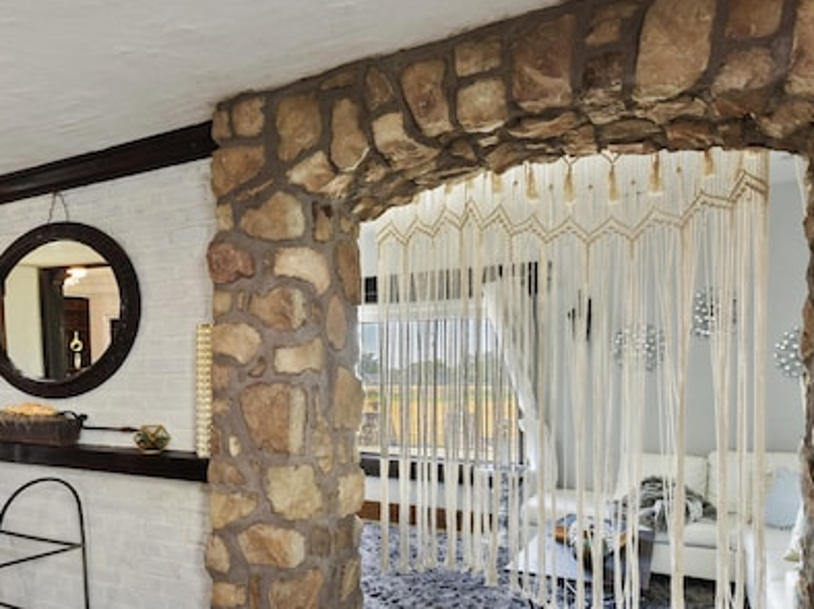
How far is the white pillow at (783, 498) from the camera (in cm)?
388.3
